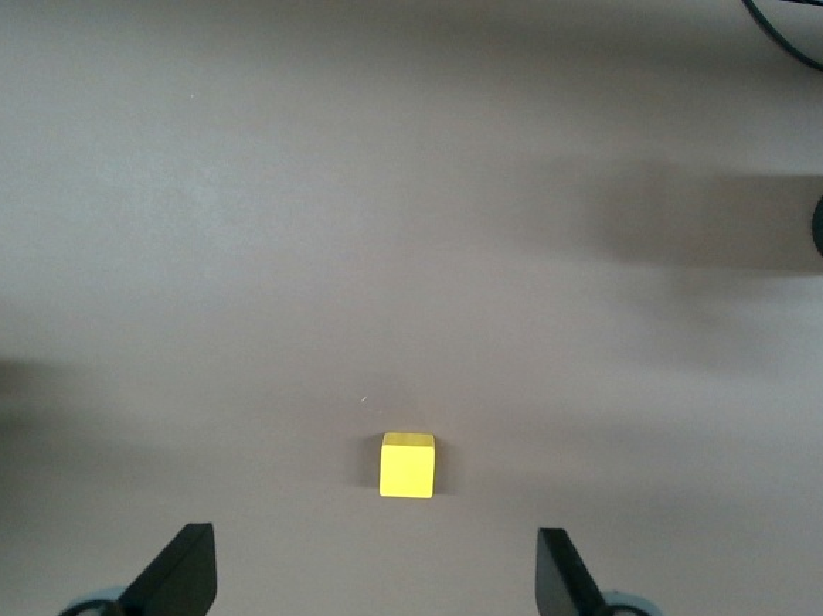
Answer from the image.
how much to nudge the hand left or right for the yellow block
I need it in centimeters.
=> 0.6 cm right.
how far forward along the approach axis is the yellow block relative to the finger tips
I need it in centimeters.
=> 33.5 cm.
